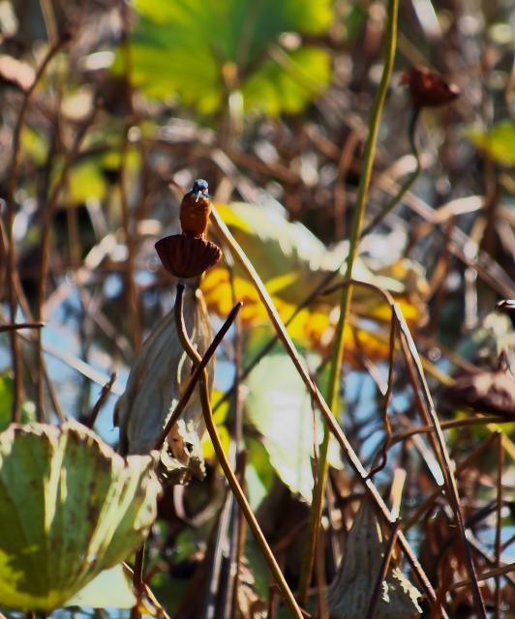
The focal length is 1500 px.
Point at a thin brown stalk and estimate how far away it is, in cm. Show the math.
Position in the image: (318, 399)
Opposite edges: (214, 208), (443, 614)
Size in pixels = √((443 - 214)² + (614 - 208)²) = 466 px
Physical size ≈ 79.0 cm
Distance from the camera = focal length × physical size / size in pixels = 1500 × 79.0 / 466 = 254.3 cm
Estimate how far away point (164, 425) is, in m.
2.465
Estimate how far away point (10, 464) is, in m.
2.172
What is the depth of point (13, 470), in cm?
217.2
